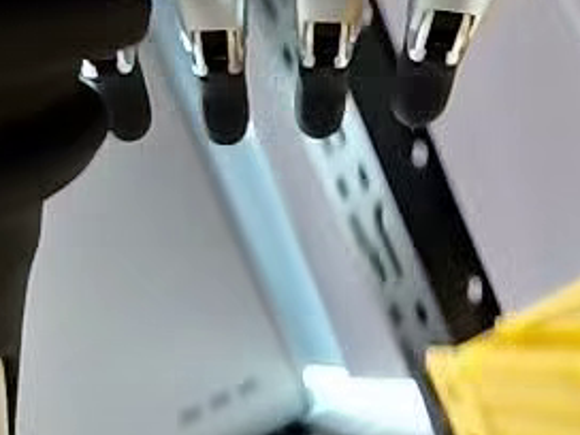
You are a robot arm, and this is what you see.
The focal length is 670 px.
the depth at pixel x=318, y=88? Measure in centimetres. Its depth is about 18.7 cm.
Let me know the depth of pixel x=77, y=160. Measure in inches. Somewhere near 2.7 in.
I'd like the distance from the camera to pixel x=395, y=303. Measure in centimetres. 35.4 cm or so.
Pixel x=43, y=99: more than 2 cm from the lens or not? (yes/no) yes
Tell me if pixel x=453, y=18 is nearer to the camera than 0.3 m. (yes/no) yes
